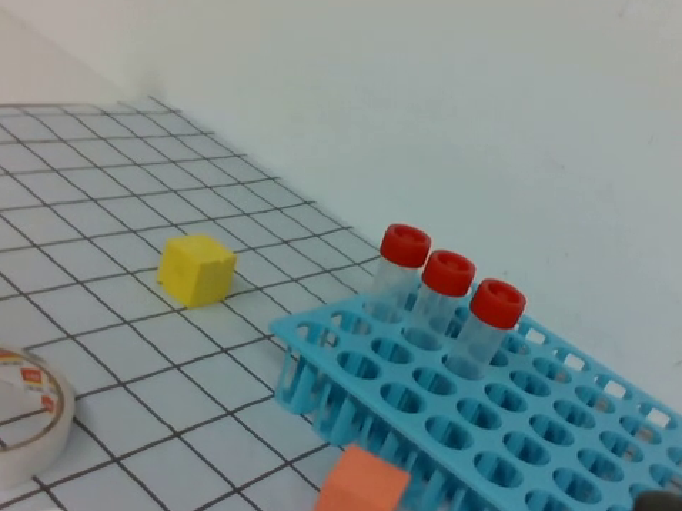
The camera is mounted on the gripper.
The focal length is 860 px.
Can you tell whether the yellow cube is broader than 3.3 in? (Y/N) N.
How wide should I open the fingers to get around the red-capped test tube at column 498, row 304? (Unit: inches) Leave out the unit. 0.9
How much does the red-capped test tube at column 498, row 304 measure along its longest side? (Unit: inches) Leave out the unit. 2.3
